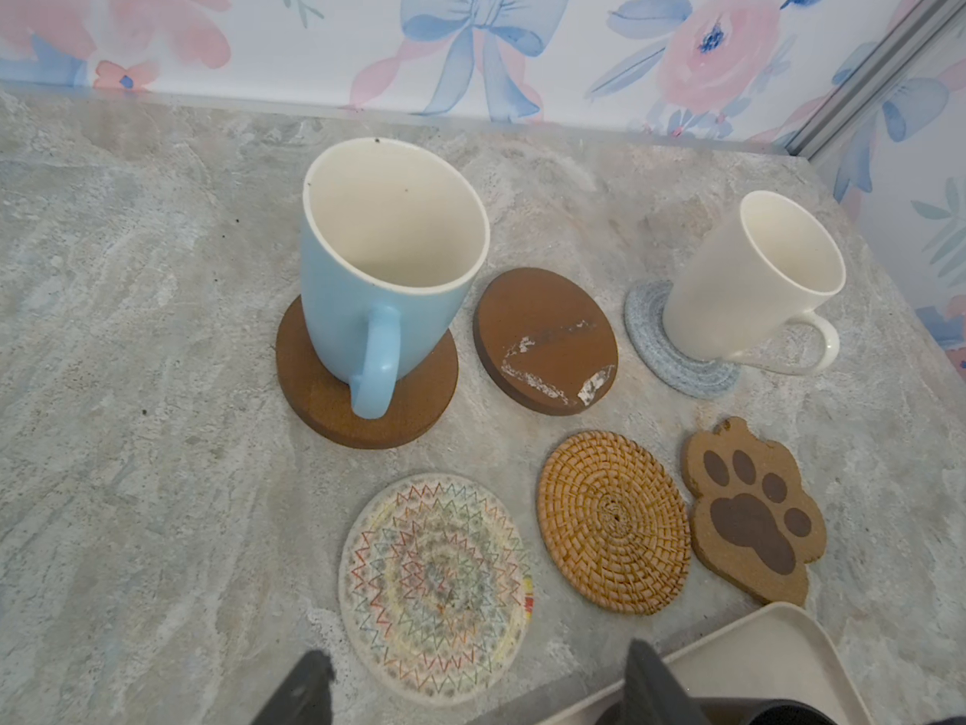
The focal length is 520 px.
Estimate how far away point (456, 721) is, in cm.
24.7
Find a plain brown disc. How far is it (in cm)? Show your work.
Position in the image: (545, 334)
Edge pixels: (489, 285), (601, 398)
Size in pixels = √((601 − 489)² + (398 − 285)²) = 159 px
Actual size ≈ 10.6 cm
Distance = focal length × actual size / size in pixels = 520 × 10.6 / 159 = 34.7 cm
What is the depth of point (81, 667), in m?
0.212
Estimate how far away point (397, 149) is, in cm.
24.4
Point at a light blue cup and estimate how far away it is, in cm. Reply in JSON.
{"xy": [397, 228], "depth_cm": 27.0}
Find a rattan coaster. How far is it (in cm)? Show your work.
Position in the image: (611, 506)
Edge pixels: (613, 433), (613, 610)
Size in pixels = 610 − 433 = 177 px
Actual size ≈ 10.4 cm
Distance = focal length × actual size / size in pixels = 520 × 10.4 / 177 = 30.6 cm
